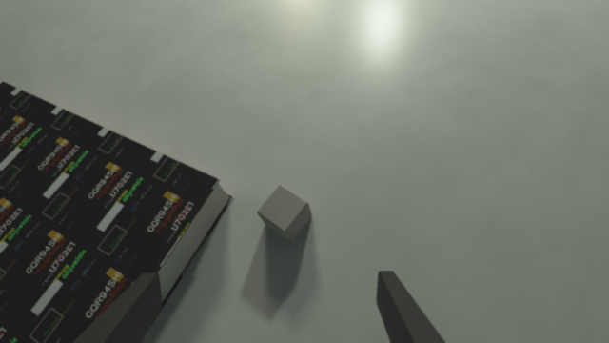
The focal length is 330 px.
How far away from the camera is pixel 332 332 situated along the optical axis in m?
0.19

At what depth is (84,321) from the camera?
184 mm

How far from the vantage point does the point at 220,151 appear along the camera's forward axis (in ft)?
0.86

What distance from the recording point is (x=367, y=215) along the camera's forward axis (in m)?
0.22

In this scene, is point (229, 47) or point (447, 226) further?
point (229, 47)

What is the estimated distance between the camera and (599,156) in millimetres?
220

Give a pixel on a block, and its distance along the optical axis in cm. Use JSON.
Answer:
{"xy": [284, 212], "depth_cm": 20.5}

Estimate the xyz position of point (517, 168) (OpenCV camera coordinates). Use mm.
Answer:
(143, -2, 224)

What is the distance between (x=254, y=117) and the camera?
0.27 m

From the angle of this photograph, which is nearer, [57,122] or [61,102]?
[57,122]

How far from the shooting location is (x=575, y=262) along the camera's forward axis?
7.57 inches

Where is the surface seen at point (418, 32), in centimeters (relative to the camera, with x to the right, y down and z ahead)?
(10.1, -12.3, 29.5)

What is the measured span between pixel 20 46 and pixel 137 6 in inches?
5.26

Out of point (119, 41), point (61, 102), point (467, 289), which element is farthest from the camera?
point (119, 41)

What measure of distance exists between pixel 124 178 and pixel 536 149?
28.3cm

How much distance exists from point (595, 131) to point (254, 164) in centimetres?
24.1

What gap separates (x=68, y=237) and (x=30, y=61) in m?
0.25

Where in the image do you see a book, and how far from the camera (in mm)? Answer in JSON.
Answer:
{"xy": [88, 218], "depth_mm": 215}

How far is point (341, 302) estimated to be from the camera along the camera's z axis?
199 mm
